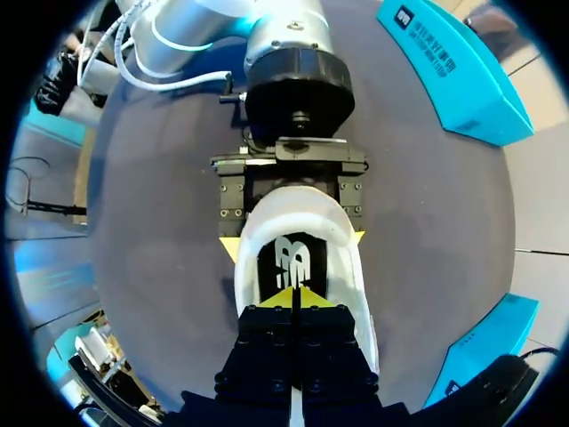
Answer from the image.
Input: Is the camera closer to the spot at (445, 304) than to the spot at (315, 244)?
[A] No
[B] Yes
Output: [A] No
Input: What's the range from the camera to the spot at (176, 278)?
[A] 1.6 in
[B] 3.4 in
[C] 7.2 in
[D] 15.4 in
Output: [C] 7.2 in
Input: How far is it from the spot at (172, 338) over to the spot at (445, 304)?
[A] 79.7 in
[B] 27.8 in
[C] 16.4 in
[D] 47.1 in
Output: [C] 16.4 in
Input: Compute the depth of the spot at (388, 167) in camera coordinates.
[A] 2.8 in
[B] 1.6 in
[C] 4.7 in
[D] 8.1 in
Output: [D] 8.1 in
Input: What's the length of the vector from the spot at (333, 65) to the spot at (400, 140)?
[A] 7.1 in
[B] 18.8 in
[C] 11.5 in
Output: [A] 7.1 in
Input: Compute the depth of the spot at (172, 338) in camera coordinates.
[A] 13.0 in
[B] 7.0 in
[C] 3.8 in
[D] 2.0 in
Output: [B] 7.0 in
